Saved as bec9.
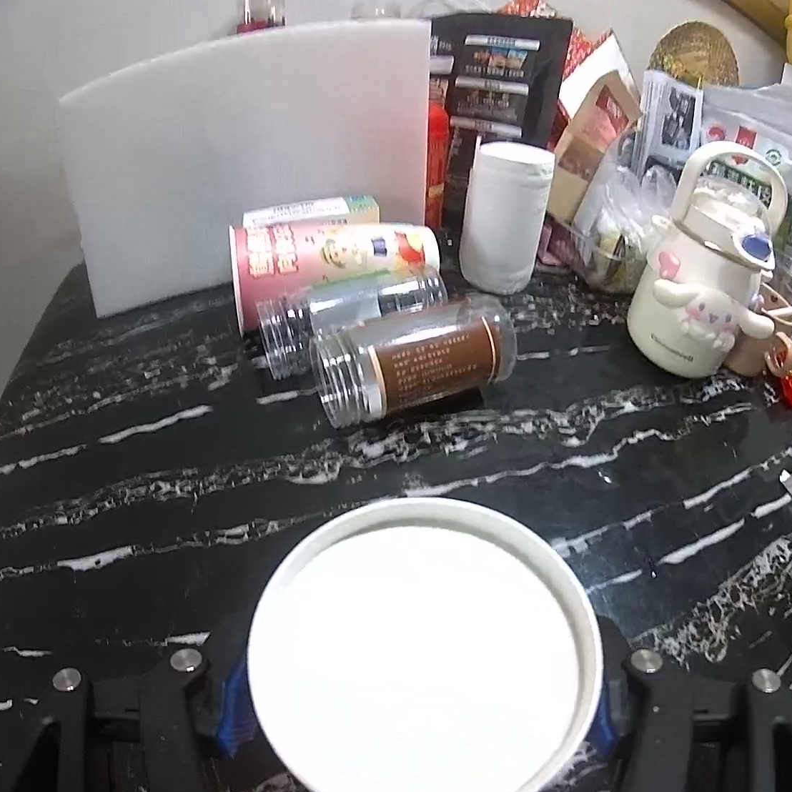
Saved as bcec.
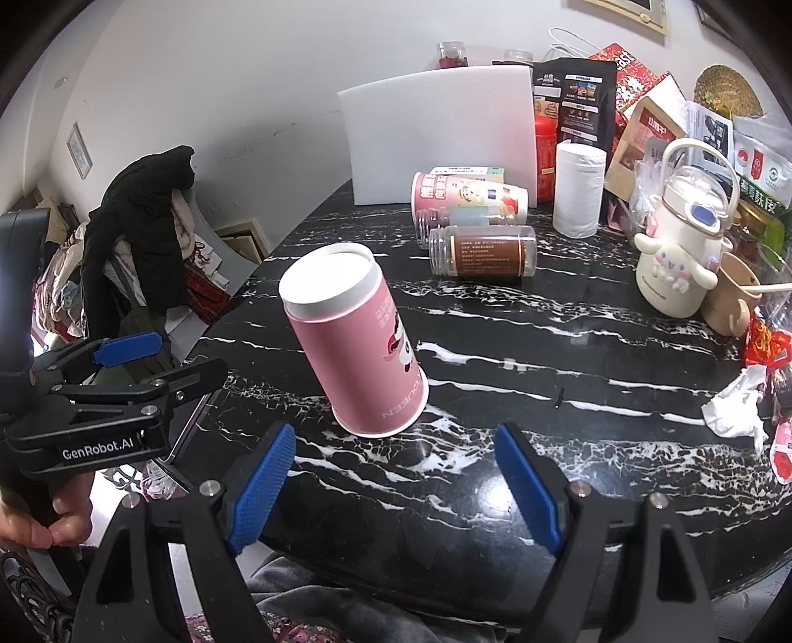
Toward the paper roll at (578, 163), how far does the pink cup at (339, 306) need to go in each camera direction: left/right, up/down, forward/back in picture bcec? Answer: right: 10.6 in, up: 8.4 in and forward: 5.2 in
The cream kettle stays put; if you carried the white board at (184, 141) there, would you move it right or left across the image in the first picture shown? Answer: right
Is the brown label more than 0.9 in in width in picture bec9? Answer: yes
